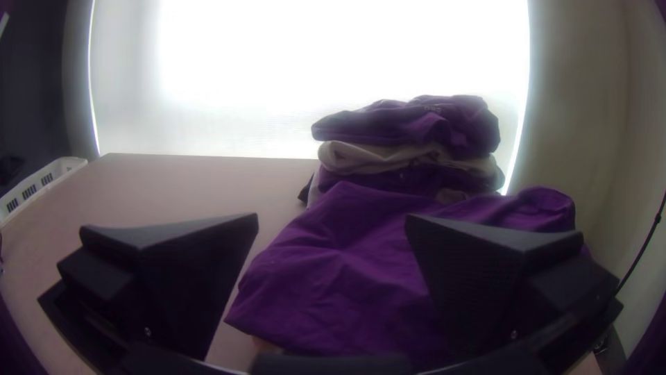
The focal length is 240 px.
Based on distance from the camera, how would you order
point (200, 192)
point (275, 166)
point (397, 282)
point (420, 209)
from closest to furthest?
point (397, 282) → point (420, 209) → point (200, 192) → point (275, 166)

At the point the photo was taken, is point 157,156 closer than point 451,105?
No

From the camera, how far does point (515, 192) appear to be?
2.189 feet

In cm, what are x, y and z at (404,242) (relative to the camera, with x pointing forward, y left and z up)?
(15.9, -5.1, -6.0)

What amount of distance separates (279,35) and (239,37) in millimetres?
126

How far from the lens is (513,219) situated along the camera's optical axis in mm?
156

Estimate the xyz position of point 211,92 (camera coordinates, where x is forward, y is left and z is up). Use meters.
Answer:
(0.663, 0.384, 0.212)

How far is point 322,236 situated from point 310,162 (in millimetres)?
357

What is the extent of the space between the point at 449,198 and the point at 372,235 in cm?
17.5

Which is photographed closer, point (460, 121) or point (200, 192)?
point (460, 121)

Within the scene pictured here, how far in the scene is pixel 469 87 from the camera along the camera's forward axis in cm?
60.1

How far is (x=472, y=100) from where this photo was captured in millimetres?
342

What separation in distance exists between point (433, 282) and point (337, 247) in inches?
4.60

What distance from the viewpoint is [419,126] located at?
0.932ft

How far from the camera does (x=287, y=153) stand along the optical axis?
0.707m

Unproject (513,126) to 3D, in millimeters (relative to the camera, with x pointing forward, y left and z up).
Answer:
(619, -596, 110)

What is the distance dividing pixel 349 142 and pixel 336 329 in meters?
0.251

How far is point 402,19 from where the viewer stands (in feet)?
1.831

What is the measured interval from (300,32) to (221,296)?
0.661 meters

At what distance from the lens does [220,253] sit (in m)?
0.073

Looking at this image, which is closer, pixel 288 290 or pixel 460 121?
pixel 288 290

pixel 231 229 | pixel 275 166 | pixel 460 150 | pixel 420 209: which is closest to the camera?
pixel 231 229

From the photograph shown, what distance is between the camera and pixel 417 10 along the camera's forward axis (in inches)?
21.38
